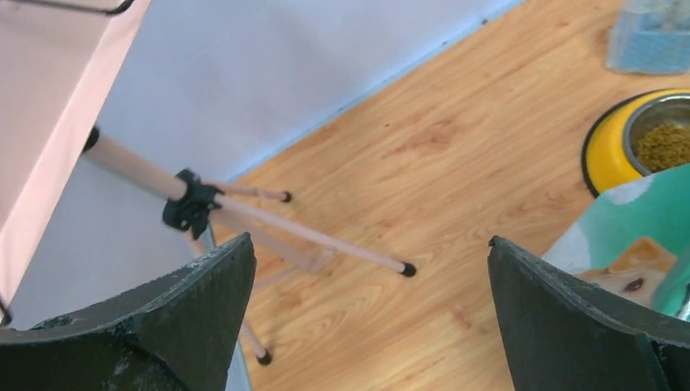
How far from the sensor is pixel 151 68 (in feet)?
1.983

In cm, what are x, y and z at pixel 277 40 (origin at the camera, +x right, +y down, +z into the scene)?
(-10.1, -23.6, 63.9)

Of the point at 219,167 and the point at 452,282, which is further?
the point at 219,167

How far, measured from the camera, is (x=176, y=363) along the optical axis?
92 millimetres

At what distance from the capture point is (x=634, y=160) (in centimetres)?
48.4

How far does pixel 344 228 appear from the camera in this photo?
672mm

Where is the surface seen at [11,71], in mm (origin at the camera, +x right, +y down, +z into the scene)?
(-187, -69, 246)

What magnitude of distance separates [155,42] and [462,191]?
47.7 centimetres

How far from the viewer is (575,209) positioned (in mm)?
537

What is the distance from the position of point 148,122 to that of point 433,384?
1.874 feet

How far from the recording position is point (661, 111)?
20.09 inches

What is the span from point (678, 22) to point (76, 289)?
811 millimetres

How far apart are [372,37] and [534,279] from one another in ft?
2.159

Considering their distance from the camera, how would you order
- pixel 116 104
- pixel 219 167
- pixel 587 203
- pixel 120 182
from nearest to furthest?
pixel 587 203 < pixel 116 104 < pixel 120 182 < pixel 219 167

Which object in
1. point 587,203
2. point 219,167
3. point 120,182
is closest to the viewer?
point 587,203

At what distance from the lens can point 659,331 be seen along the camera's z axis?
69mm

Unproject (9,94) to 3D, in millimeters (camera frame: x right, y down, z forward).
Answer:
(-184, -56, 242)

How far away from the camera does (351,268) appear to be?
63.9cm

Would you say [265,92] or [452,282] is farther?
[265,92]

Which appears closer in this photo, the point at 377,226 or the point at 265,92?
the point at 377,226

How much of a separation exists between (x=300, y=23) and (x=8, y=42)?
43.8cm

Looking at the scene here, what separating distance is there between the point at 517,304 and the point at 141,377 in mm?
95

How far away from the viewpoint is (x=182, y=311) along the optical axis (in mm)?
95
